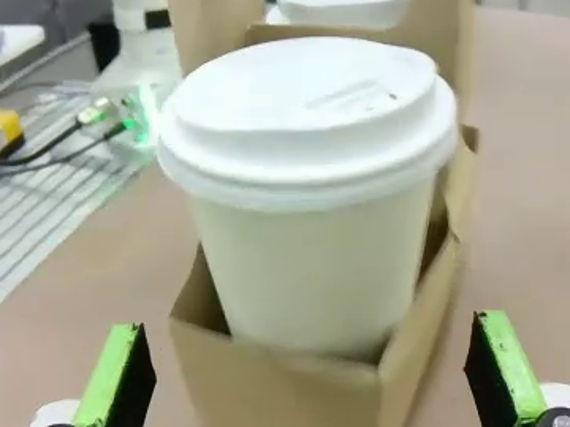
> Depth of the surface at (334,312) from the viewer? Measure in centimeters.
17.6
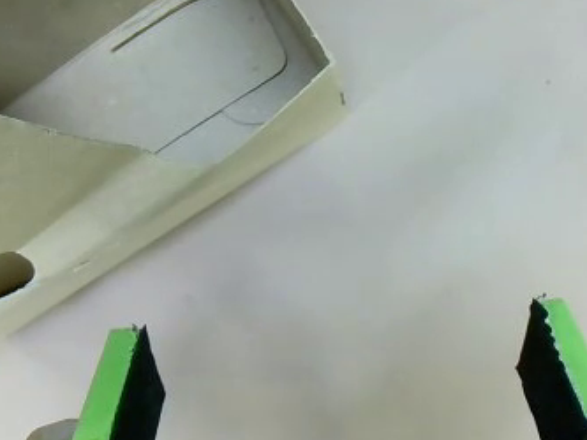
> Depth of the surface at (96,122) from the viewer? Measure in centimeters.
25.3
